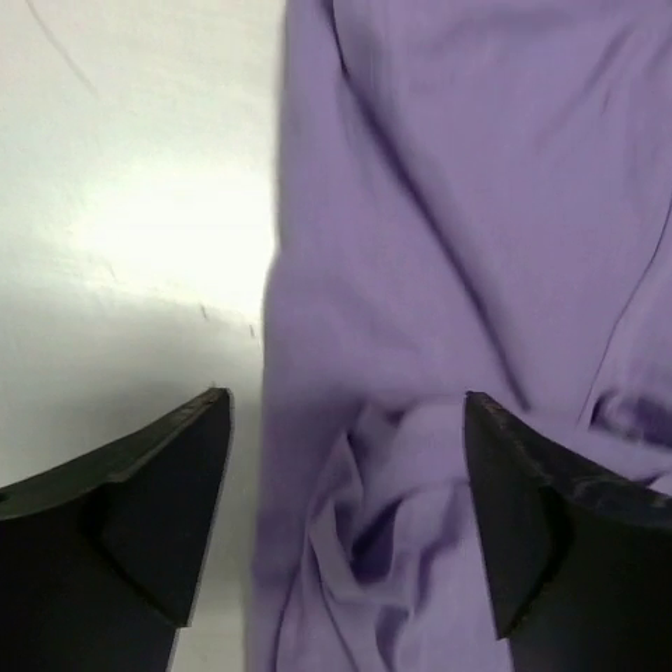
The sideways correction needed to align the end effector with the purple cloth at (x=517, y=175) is 7 cm right.
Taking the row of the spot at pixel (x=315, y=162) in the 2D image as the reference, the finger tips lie below it.
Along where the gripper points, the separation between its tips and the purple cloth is 14 cm.
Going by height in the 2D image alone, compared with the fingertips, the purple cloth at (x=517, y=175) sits higher.
